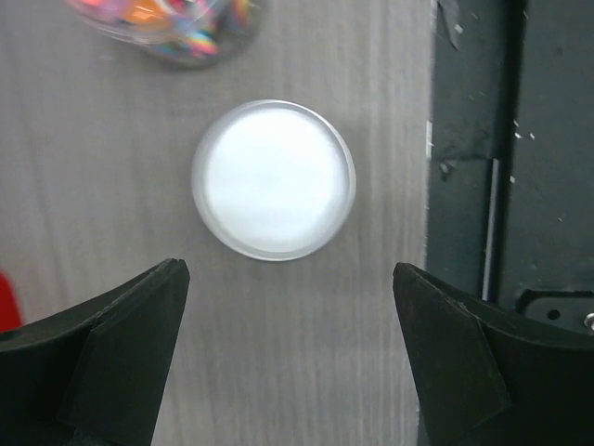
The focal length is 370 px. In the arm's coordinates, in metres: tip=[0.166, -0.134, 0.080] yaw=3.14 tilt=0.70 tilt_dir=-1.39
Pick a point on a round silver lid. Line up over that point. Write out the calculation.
Round silver lid: at (273, 169)
Spot straight below the gripper: (306, 238)
Gap right in the image ≈ -0.018 m
Gap up in the image ≈ 0.039 m
Image right, in the arm's axes = (cos(yaw), sin(yaw)) = (cos(3.14), sin(3.14)) = (-1.000, 0.002)
Image up, in the arm's axes = (-sin(yaw), cos(yaw)) = (-0.002, -1.000)
Move = gap right * image right + gap up * image up = -0.018 * (-1.000, 0.002) + 0.039 * (-0.002, -1.000) = (0.018, -0.039) m
Goal = tip + move = (0.166, -0.134) + (0.018, -0.039) = (0.184, -0.173) m
Length of the move = sqrt(0.018^2 + (-0.039)^2) = 0.043 m
Lined up to begin with (within 0.02 m)? 0.043 >= 0.02, so no
